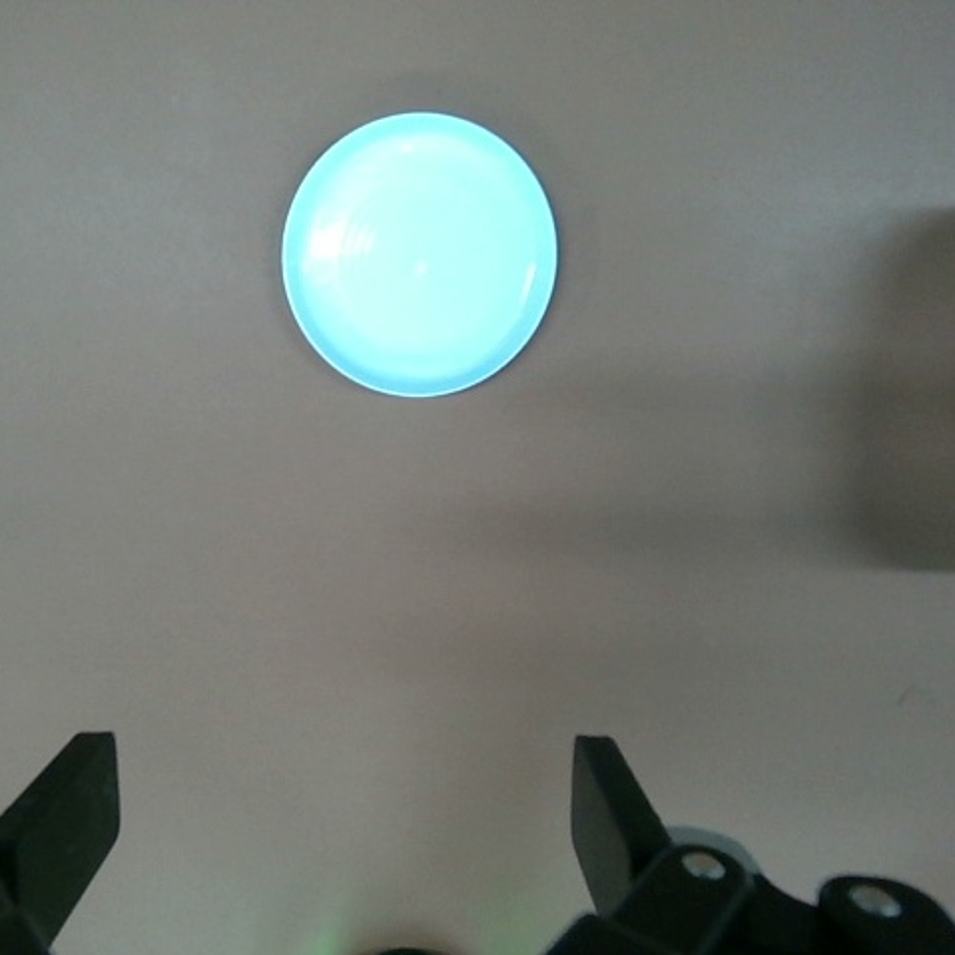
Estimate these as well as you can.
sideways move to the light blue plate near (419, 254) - 2.8 cm to the right
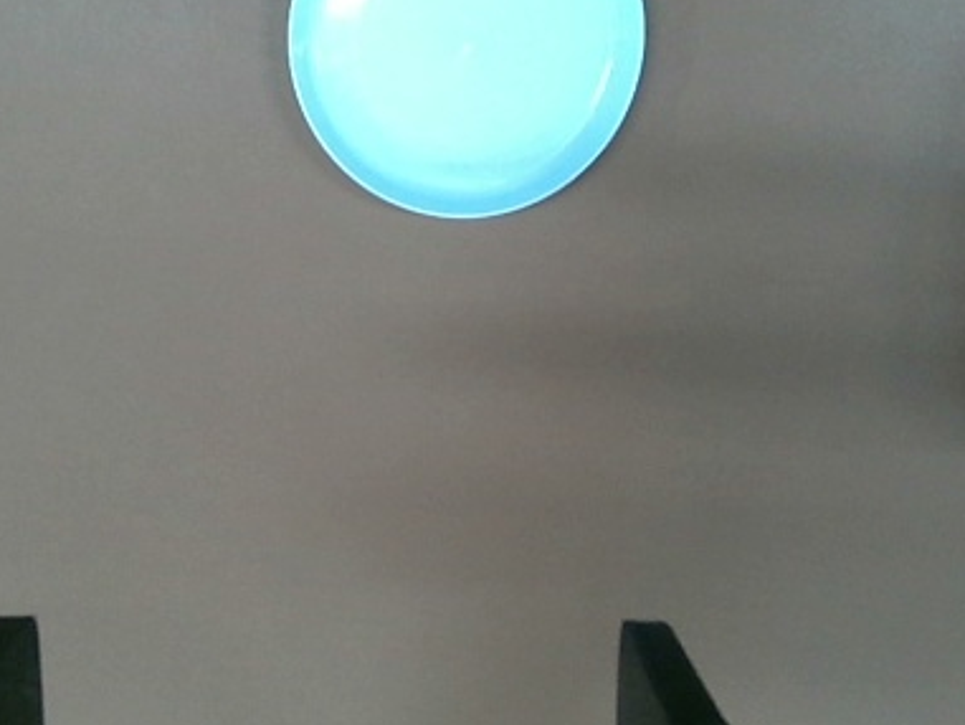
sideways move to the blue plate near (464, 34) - 4.9 cm to the right
